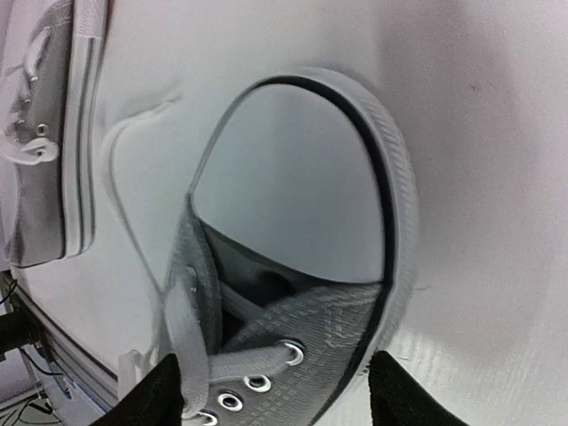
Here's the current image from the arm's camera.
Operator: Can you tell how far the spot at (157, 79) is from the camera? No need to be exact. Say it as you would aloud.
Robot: fifteen centimetres
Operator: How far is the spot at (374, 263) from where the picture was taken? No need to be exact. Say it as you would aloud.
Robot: eight centimetres
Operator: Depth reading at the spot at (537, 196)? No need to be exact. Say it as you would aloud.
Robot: eight centimetres
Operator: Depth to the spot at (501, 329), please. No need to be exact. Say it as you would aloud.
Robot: nine centimetres
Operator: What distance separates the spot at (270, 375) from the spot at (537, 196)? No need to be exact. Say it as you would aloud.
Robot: eleven centimetres
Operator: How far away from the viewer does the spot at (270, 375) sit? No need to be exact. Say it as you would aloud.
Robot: nine centimetres
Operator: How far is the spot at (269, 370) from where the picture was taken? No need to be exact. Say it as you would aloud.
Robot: nine centimetres
